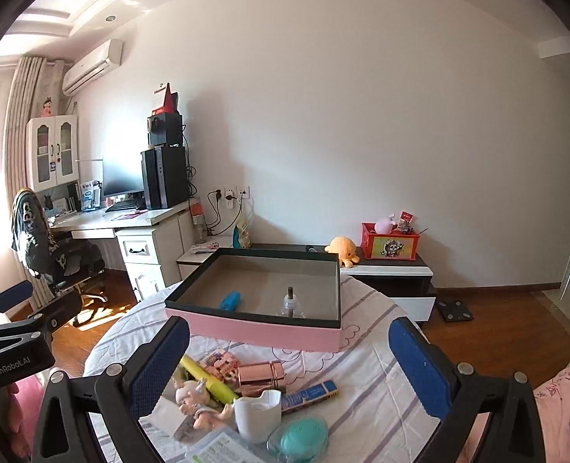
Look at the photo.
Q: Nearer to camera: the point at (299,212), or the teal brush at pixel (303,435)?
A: teal brush at pixel (303,435)
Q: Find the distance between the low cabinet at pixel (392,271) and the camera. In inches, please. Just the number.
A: 46.7
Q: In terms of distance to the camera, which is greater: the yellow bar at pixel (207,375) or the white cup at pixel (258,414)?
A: yellow bar
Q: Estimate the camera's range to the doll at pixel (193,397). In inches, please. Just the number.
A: 7.9
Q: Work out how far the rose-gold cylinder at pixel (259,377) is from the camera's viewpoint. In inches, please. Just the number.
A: 9.2
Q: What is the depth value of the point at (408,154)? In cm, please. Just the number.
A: 132.7
